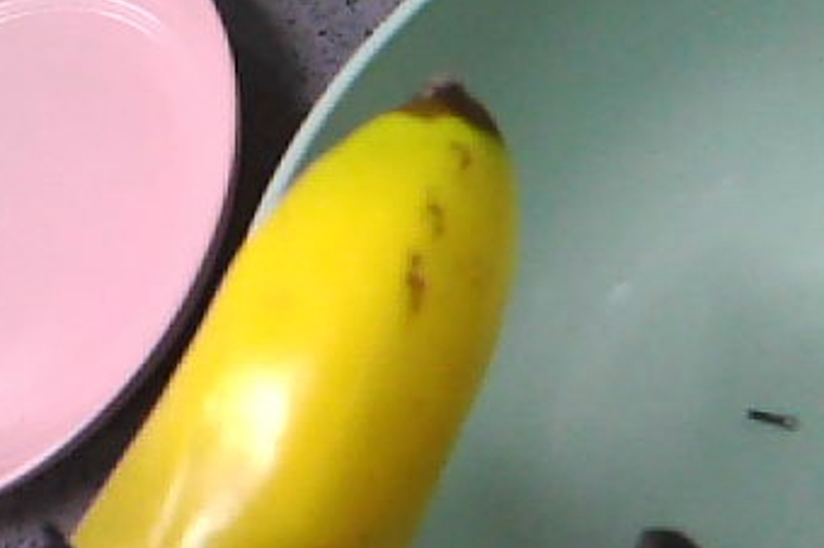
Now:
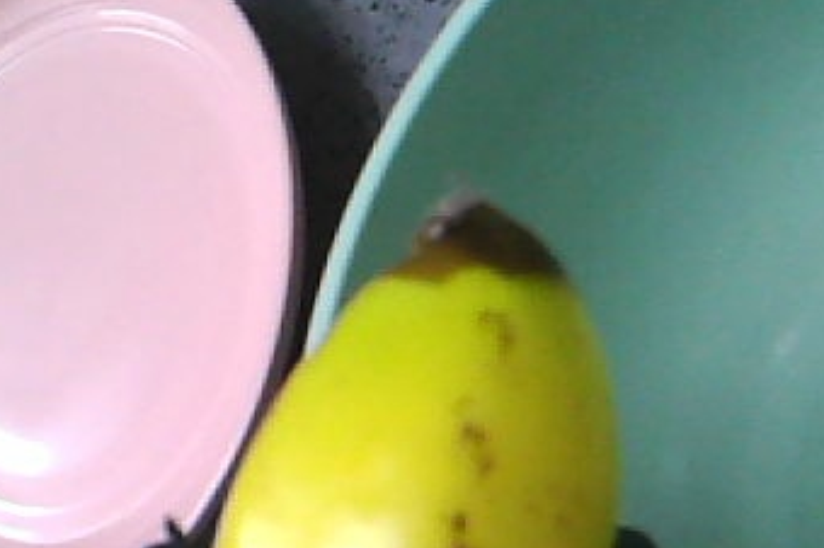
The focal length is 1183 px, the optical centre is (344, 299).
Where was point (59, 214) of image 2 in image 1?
[8, 158]
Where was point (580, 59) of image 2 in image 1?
[488, 62]
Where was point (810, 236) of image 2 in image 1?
[633, 246]
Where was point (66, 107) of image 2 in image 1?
[33, 70]
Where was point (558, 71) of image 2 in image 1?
[470, 67]
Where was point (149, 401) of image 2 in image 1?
[61, 324]
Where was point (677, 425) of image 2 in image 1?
[510, 371]
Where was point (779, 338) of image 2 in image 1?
[598, 320]
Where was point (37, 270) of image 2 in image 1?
out of view
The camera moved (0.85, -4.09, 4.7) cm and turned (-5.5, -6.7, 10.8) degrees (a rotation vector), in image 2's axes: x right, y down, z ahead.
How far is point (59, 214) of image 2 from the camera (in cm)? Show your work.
Match in image 1: (8, 158)
Lens distortion: small
With the camera's turn undone = (8, 158) rotated by (5.5, 6.7, -10.8) degrees = (119, 99)
Disparity in y = 99 - 214 = -115 px
Pixels from centre = 99 - 299 = -200 px
Depth = (focal length × move down - pixels from centre × move ahead) / disparity = (1183 × (-4.09) - (-200) × 4.7) / (-115) = (-4838.47 - (-940)) / (-115) = -3898.47 / (-115) = 33.9 cm
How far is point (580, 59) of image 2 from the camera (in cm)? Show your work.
Match in image 1: (488, 62)
Lens distortion: small
With the camera's turn undone = (488, 62) rotated by (5.5, 6.7, -10.8) degrees = (575, -102)
Disparity in y = -102 - 59 = -161 px
Pixels from centre = -102 - 299 = -401 px
Depth = (focal length × move down - pixels from centre × move ahead) / disparity = (1183 × (-4.09) - (-401) × 4.7) / (-161) = (-4838.47 - (-1884.7)) / (-161) = -2953.77 / (-161) = 18.3 cm
